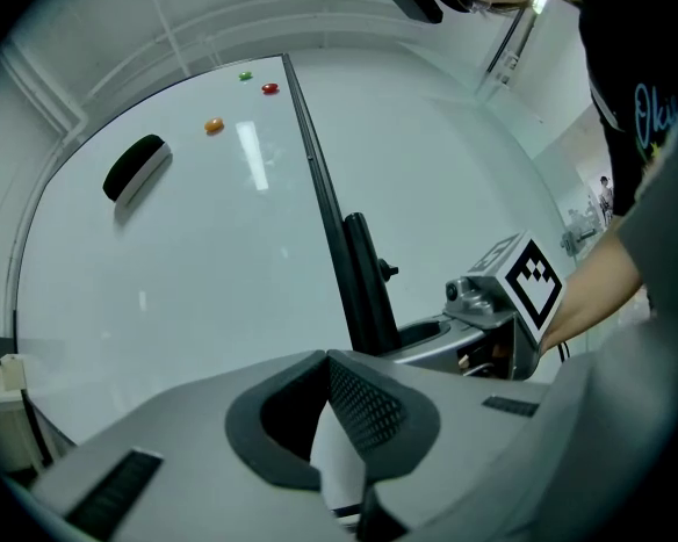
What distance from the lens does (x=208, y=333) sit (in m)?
0.412

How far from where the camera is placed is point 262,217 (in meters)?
0.507

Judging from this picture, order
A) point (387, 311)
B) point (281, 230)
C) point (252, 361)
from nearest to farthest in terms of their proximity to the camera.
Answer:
point (387, 311)
point (252, 361)
point (281, 230)

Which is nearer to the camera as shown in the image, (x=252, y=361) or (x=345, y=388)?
(x=345, y=388)

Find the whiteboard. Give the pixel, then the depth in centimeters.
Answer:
(211, 258), 46.2 centimeters

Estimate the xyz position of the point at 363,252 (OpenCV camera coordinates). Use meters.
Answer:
(0.022, -0.016, 0.153)

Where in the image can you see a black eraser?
(136, 167)

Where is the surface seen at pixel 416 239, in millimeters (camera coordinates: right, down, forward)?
(258, -103, 556)

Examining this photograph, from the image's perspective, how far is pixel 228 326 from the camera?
425 mm

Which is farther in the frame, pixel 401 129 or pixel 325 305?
pixel 401 129

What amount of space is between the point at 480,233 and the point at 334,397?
2.549ft

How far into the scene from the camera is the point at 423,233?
56.3cm

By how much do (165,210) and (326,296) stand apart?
0.701 m

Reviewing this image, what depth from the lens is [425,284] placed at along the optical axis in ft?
1.738

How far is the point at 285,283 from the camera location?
475 mm

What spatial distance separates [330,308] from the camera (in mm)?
480

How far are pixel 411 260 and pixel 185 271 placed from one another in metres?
0.728

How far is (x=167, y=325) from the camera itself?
39.3 centimetres

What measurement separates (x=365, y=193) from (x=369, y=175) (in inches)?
3.35
